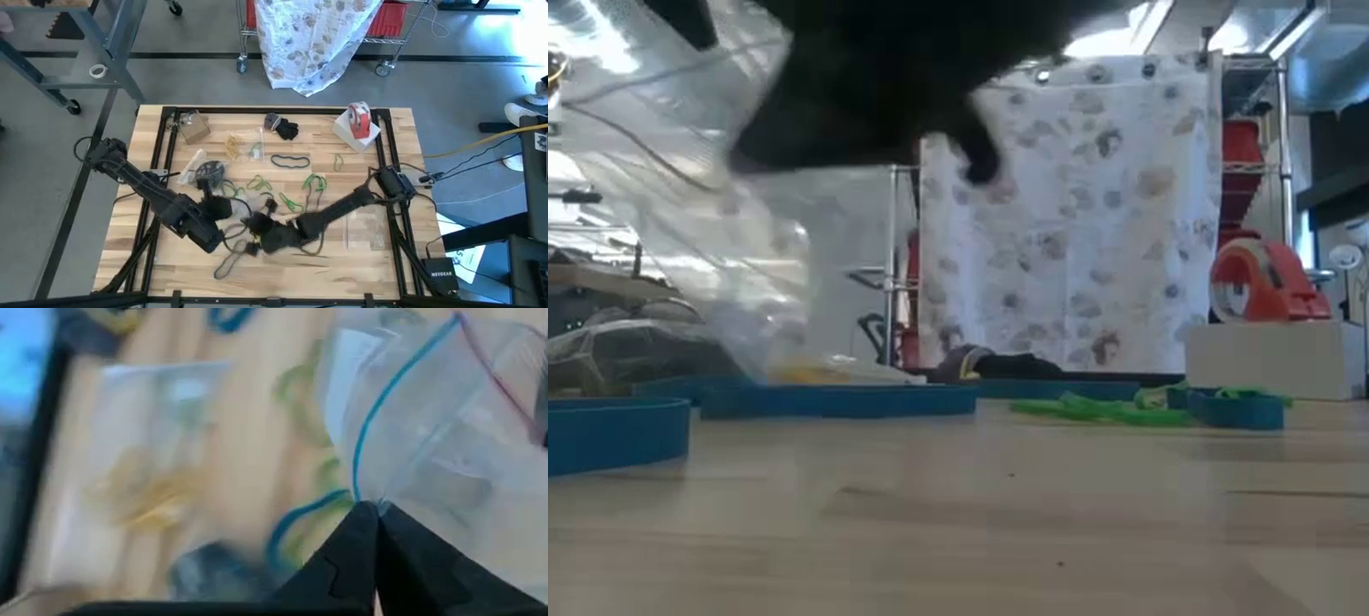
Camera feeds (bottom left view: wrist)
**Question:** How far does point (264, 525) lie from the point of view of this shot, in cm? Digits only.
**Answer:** 34.5

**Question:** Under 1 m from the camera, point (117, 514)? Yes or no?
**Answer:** Yes

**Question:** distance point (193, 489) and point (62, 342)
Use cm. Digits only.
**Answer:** 23.0

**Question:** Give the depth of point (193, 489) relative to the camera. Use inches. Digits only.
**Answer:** 15.4

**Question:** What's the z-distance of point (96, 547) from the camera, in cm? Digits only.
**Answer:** 44.8

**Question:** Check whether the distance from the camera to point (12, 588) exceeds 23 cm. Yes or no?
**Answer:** Yes

